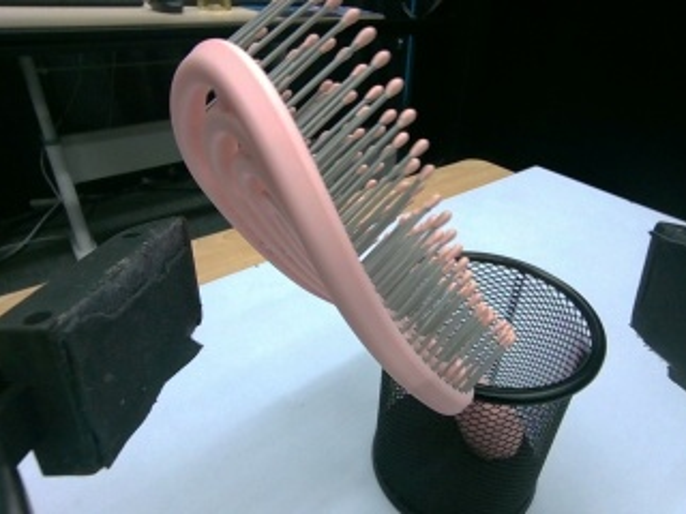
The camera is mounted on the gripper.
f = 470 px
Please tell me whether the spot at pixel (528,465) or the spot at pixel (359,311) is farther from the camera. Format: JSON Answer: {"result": "spot at pixel (528,465)"}
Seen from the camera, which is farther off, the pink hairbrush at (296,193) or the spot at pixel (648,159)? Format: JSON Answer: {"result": "spot at pixel (648,159)"}
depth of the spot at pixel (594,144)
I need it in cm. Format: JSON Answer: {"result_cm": 109.0}
